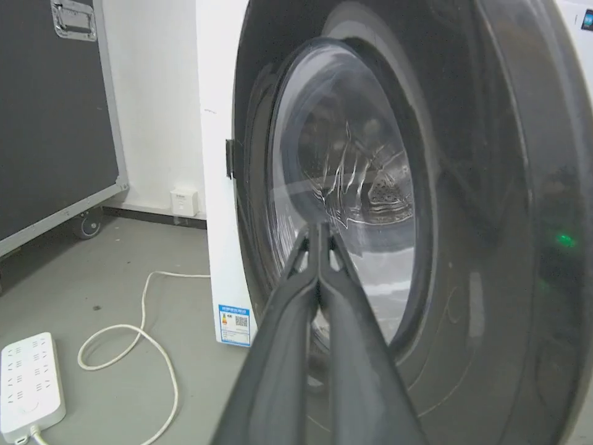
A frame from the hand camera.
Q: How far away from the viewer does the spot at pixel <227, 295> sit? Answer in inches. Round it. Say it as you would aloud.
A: Twenty-five inches.
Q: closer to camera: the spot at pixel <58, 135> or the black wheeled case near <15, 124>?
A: The black wheeled case near <15, 124>.
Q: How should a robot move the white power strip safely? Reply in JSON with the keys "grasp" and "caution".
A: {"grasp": "hold the body by its long sides, keeping off the sockets", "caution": "do not pull or snag the attached cord"}
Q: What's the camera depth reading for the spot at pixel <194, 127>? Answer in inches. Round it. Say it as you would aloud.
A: Forty-four inches.
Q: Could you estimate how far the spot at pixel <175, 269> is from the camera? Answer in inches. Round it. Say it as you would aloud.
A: Thirty-nine inches.
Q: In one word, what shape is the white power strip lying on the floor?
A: Rectangular
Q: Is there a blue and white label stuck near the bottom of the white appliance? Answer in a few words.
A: Yes, there is.
